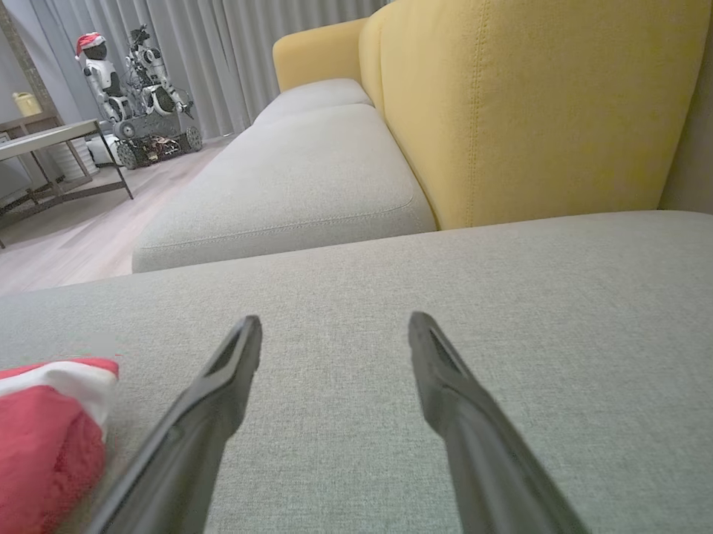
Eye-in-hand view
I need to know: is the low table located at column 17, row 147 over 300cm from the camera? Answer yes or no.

No

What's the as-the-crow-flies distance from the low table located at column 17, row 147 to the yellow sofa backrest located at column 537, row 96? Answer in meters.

2.297m or so.

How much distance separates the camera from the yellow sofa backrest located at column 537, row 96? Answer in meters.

Somewhere near 0.481m.

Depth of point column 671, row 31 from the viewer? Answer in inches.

Estimated at 17.7in.

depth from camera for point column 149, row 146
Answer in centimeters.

The camera is 302.9cm from point column 149, row 146.

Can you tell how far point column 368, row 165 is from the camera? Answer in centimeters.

The depth is 76.8cm.

